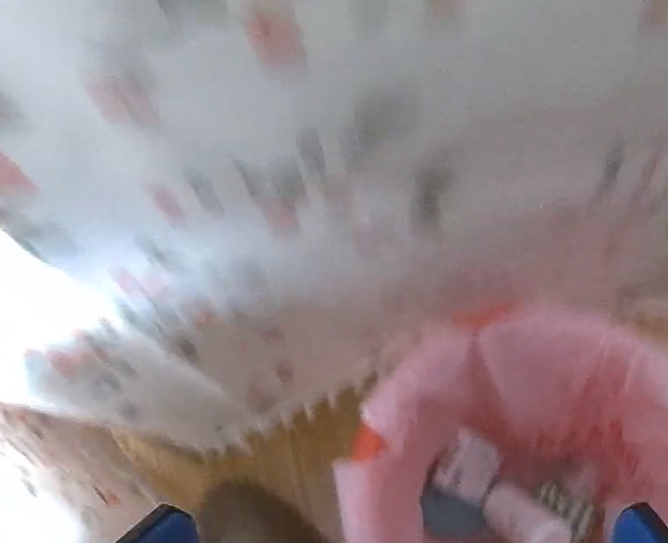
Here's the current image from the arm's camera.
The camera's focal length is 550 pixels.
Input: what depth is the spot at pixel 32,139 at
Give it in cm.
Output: 12.3
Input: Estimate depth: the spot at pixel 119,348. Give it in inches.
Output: 9.9
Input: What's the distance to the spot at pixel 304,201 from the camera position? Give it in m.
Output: 0.184
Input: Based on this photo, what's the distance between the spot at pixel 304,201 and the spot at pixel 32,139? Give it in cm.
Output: 9.1
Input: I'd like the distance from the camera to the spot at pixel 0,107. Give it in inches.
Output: 4.4
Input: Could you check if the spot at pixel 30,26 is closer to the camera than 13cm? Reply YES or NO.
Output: YES.
